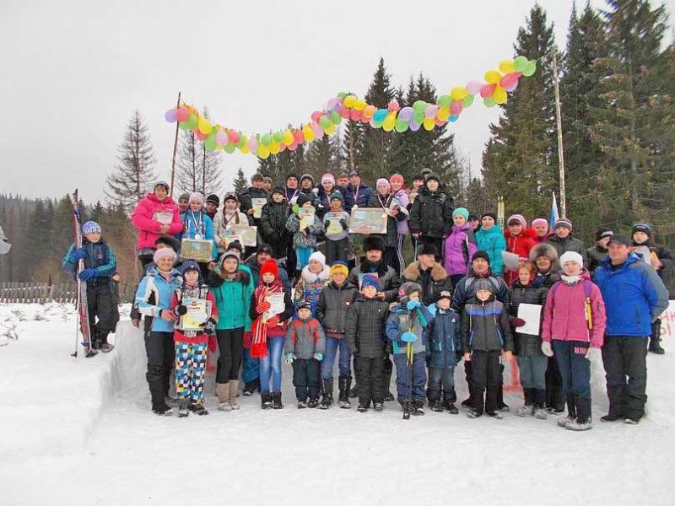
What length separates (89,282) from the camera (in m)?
7.32

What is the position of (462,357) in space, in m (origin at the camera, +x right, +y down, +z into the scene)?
(1.83, 1.53, 6.97)

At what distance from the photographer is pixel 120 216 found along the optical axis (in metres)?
33.2

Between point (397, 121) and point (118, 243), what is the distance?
95.5 feet

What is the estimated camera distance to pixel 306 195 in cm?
917

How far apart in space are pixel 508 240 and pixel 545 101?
24.2 metres

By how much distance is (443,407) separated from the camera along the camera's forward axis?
6.81 metres

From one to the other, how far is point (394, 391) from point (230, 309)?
304 cm

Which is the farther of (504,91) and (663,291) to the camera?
(504,91)

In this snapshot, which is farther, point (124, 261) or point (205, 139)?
point (124, 261)

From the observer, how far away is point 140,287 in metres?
6.52

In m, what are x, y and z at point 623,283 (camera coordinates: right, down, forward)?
(3.66, 0.39, 6.09)

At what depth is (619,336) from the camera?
19.9 ft

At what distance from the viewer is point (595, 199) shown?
2266 centimetres

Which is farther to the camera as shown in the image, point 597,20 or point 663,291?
point 597,20

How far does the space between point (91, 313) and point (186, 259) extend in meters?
1.63

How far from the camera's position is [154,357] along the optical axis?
6473 mm

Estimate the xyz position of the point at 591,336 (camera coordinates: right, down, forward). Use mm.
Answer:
(3163, 1033, 5938)

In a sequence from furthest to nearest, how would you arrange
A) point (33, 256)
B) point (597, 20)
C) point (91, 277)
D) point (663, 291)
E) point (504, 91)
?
point (33, 256) → point (597, 20) → point (504, 91) → point (91, 277) → point (663, 291)

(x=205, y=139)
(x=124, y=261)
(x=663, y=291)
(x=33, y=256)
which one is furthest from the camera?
(x=33, y=256)

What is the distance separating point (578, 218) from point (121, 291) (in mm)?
23885

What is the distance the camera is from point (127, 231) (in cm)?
2998

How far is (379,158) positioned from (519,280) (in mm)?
24854
